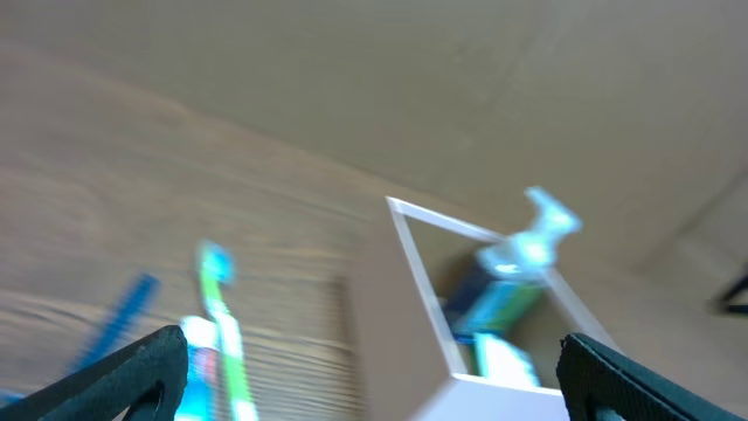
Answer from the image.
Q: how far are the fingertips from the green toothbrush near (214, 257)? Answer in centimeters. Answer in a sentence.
The distance separating the green toothbrush near (214, 257) from the fingertips is 25.4 centimeters.
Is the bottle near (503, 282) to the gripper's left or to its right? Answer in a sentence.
Relative to the end effector, the bottle near (503, 282) falls on the right.
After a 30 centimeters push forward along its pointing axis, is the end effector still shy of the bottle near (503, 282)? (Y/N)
N
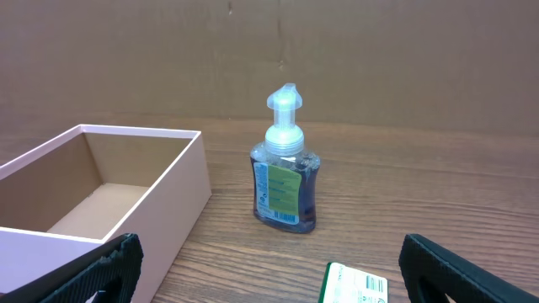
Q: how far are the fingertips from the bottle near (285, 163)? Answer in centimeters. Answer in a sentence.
The distance separating the bottle near (285, 163) from the fingertips is 19.9 centimeters.
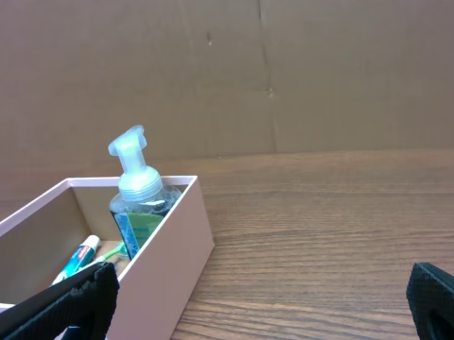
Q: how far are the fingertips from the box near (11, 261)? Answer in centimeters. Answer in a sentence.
The distance separating the box near (11, 261) from the fingertips is 36.1 centimeters.
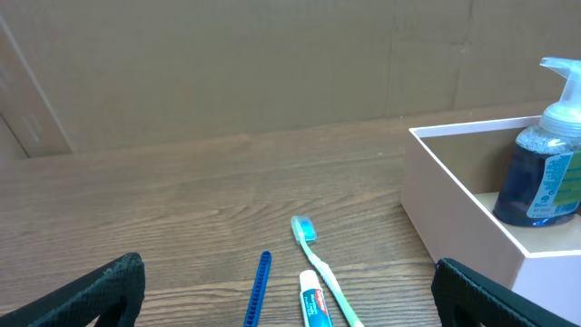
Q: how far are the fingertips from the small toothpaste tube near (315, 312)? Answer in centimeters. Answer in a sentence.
The distance separating the small toothpaste tube near (315, 312) from the fingertips is 16.6 centimeters.
